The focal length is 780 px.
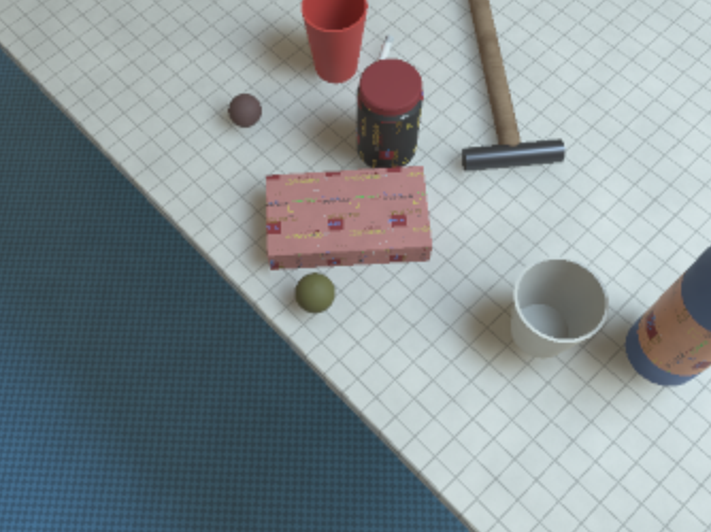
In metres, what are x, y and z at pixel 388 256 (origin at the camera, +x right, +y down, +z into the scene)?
(0.035, -0.010, 0.839)

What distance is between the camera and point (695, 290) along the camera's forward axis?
656mm

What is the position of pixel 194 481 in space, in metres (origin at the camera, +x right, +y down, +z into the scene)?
(-0.330, 0.442, 1.588)

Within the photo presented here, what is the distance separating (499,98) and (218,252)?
0.37 m

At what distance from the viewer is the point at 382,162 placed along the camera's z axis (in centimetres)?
88.1

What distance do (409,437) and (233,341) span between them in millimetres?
983

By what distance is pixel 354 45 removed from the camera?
89.2 centimetres

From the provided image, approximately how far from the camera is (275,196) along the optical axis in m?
0.85

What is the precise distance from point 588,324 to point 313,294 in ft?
0.88

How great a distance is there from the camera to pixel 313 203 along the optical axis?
33.21 inches

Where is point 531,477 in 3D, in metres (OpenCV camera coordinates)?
(0.168, 0.203, 0.766)

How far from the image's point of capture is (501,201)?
888 mm

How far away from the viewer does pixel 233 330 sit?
5.642ft

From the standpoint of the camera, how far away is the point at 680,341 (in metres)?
0.71

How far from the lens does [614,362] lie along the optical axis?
81.3 cm
